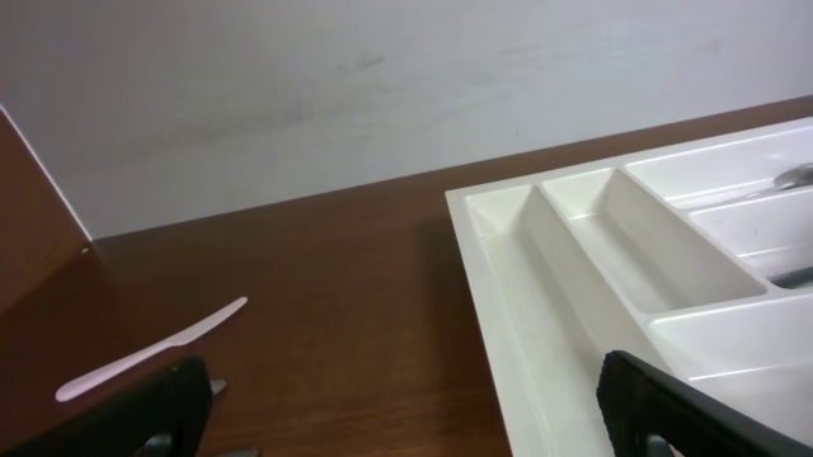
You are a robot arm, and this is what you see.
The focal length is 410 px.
Operator: From fingertips to the white plastic five-compartment cutlery tray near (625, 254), what's the distance?
Options: 33.7 centimetres | 66.0 centimetres
Robot: 33.7 centimetres
